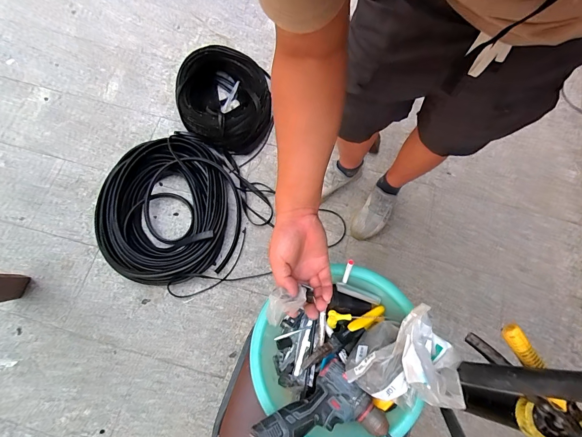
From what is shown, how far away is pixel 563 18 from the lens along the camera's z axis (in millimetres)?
415

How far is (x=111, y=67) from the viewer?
4.912ft

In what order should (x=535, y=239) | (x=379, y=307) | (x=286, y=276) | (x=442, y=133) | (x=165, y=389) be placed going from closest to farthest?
(x=286, y=276) → (x=379, y=307) → (x=442, y=133) → (x=165, y=389) → (x=535, y=239)

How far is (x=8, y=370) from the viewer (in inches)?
43.40

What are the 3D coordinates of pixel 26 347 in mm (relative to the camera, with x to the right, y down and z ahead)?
(-929, 453, 1117)

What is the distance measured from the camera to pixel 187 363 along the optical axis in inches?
42.85

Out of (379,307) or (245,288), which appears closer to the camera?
(379,307)

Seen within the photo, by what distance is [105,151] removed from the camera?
1336mm

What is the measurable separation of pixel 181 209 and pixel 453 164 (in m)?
1.115

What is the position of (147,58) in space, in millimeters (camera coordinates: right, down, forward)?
(-684, -766, 1518)

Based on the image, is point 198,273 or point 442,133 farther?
point 198,273

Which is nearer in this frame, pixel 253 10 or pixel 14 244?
pixel 14 244

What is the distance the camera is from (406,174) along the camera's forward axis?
0.986 m

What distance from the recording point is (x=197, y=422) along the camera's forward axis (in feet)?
3.401

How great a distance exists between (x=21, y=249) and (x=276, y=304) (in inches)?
49.50

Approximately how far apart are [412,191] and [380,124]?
0.552 meters

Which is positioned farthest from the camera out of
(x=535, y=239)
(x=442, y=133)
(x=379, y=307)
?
(x=535, y=239)

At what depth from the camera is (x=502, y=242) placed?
1.196 metres

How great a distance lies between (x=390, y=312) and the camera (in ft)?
2.053

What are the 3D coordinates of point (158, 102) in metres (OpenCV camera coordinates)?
(-0.593, -0.517, 1.420)

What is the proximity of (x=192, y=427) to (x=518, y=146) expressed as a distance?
1.627m

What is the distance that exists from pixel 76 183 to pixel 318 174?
1239 millimetres

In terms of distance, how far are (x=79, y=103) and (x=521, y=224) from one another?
195.1 cm
